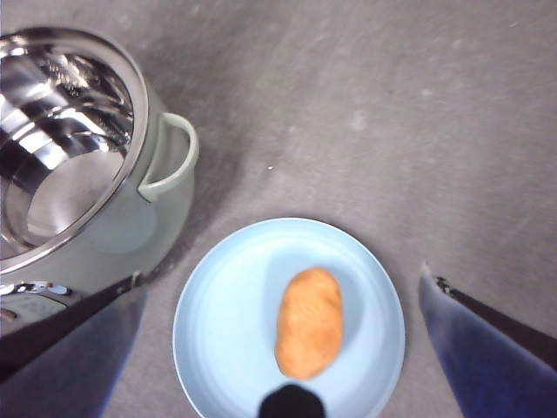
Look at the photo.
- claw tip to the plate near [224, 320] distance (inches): 9.8
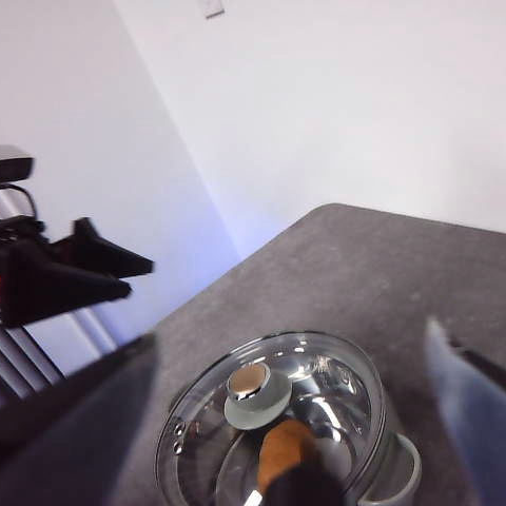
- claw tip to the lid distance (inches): 3.2
